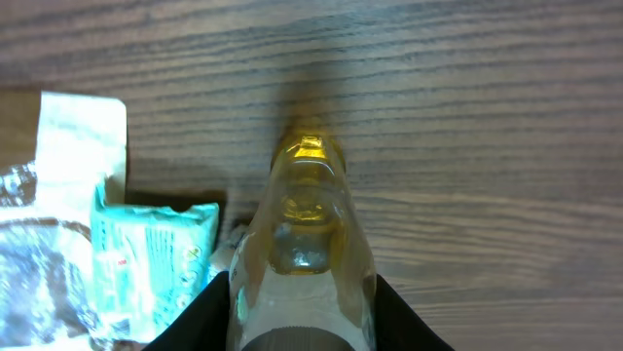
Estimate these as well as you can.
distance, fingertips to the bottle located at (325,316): 18 mm
